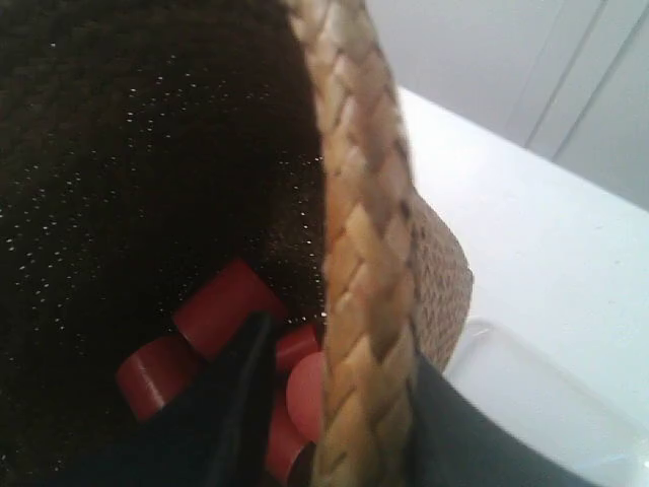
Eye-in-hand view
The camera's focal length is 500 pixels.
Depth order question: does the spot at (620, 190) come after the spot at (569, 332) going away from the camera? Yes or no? Yes.
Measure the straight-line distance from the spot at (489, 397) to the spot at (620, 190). Close to 27.2 cm.
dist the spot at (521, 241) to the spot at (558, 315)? Around 7.8 cm, point to point.
